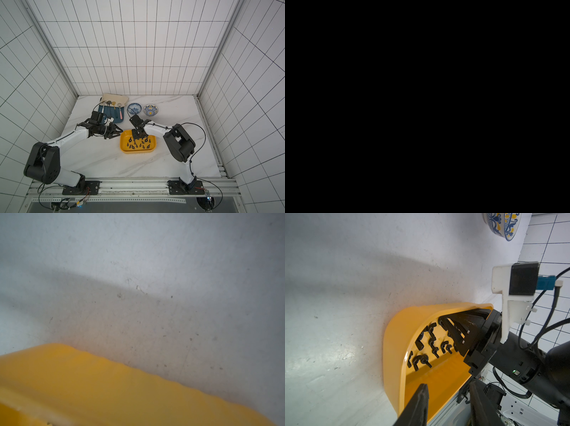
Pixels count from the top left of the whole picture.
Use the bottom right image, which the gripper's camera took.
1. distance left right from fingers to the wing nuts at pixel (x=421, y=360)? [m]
0.040 m left, approximately.
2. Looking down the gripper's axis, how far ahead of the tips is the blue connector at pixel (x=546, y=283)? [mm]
Approx. 62 mm.
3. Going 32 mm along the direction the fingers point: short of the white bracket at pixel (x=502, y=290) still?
yes
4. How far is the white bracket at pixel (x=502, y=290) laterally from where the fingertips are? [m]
Probably 0.066 m right.
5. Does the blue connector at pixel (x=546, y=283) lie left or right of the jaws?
Right for the blue connector at pixel (x=546, y=283).
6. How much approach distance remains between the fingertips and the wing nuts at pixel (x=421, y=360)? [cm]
About 10.0 cm, forward only.
